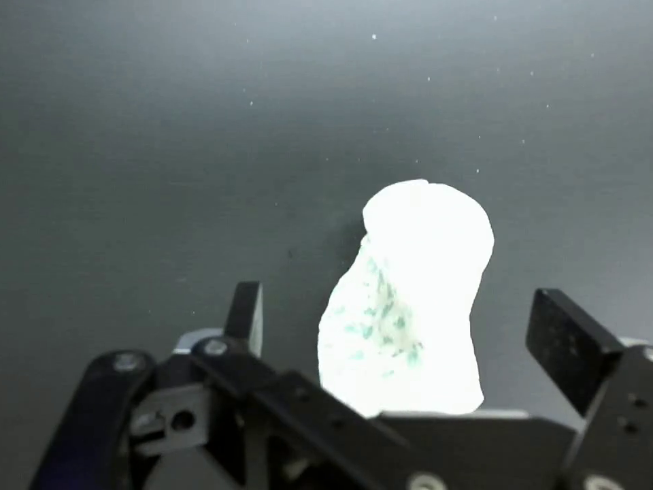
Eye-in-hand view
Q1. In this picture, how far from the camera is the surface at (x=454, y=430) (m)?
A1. It's 0.093 metres away.

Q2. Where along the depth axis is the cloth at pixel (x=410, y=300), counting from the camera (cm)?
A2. The depth is 30.7 centimetres.

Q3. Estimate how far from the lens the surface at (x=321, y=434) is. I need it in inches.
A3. Roughly 3.2 inches from the viewpoint.

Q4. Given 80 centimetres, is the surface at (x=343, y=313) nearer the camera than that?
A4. yes

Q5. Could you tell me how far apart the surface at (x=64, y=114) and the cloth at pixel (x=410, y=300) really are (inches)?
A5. It's about 14.6 inches.

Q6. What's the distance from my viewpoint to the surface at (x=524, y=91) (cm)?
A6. Maybe 44.4 centimetres.

